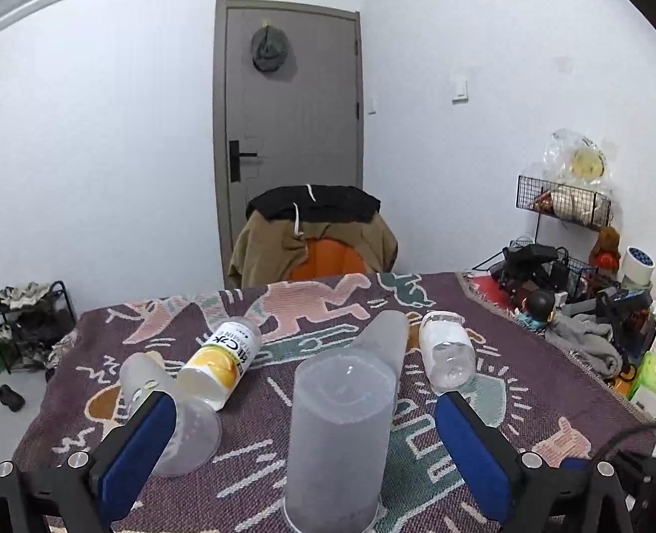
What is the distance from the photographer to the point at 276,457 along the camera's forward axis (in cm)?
25.4

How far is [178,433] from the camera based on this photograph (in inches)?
8.40

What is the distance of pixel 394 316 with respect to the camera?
1.388 ft

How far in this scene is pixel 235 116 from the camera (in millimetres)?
1515

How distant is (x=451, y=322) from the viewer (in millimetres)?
389

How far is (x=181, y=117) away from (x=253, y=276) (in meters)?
1.05

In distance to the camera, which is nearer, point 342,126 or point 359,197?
point 359,197

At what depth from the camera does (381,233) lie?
1.14 metres

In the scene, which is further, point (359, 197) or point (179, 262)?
point (179, 262)

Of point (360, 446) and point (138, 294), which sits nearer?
point (360, 446)

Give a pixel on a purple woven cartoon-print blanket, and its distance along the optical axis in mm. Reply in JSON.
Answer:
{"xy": [526, 381], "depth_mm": 355}

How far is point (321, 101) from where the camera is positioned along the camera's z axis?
5.460ft

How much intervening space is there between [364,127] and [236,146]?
782mm

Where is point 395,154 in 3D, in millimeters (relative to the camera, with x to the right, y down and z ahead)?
(362, -600, 1546)

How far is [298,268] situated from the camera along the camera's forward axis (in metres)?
1.18

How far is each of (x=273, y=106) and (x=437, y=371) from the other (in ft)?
5.47

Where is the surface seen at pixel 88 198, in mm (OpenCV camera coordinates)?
(-1308, -427, 1314)

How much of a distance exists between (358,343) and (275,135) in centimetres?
158.2
